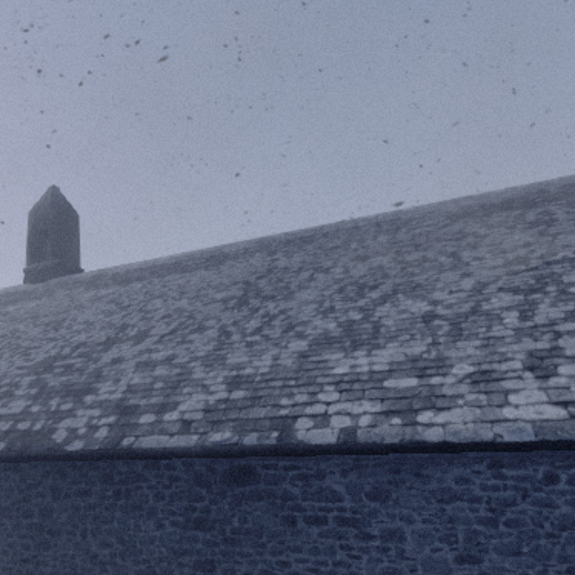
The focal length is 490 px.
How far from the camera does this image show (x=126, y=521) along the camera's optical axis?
8194 millimetres

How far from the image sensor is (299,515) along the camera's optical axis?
23.9ft

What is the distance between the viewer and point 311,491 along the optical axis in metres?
7.31

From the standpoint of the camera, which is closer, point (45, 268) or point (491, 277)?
point (491, 277)

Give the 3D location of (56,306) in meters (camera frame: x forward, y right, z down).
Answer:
(16.58, -7.98, 0.72)

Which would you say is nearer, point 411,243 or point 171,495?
point 171,495

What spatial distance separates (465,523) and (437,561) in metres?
0.67

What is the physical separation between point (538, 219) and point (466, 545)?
8.07 meters

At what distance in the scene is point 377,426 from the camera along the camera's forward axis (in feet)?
24.0

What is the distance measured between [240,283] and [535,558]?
30.8 ft

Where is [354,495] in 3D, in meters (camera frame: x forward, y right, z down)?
(7.10, 1.00, 3.14)

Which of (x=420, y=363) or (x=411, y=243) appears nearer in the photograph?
(x=420, y=363)

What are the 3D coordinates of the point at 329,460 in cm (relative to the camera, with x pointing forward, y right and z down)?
(736, 64, 269)

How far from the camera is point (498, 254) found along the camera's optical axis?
1087 centimetres

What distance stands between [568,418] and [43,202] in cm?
1975

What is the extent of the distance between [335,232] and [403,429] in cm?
868

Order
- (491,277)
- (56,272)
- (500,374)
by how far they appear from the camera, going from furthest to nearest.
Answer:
(56,272) → (491,277) → (500,374)

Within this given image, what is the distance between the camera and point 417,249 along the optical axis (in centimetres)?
1226

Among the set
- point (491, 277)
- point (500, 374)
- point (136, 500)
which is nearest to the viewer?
point (500, 374)

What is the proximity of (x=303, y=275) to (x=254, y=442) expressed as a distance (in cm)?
589

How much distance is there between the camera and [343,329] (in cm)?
991

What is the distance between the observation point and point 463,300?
9697mm

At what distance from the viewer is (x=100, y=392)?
1029cm
